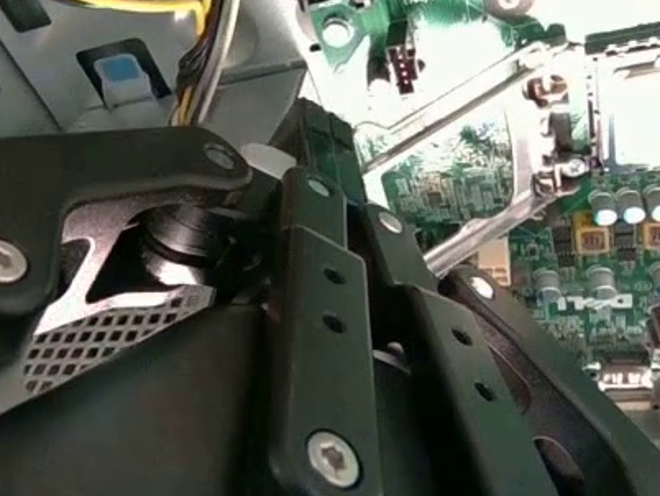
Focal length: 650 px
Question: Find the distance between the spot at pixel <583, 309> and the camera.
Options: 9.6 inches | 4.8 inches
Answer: 9.6 inches

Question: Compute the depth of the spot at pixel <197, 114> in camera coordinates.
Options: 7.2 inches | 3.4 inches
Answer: 7.2 inches

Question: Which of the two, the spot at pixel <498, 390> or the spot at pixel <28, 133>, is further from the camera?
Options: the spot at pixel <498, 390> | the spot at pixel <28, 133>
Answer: the spot at pixel <28, 133>

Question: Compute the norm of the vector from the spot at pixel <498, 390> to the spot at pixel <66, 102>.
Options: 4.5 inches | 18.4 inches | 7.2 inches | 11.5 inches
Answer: 7.2 inches

